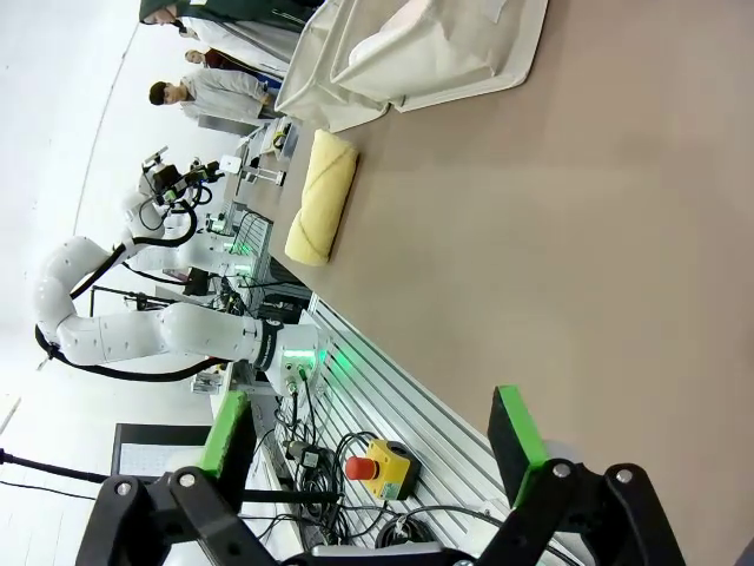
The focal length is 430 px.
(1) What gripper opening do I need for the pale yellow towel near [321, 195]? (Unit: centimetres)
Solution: 7.3
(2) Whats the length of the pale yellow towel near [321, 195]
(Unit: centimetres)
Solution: 22.0
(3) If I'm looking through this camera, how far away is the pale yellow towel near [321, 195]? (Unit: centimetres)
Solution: 68.0
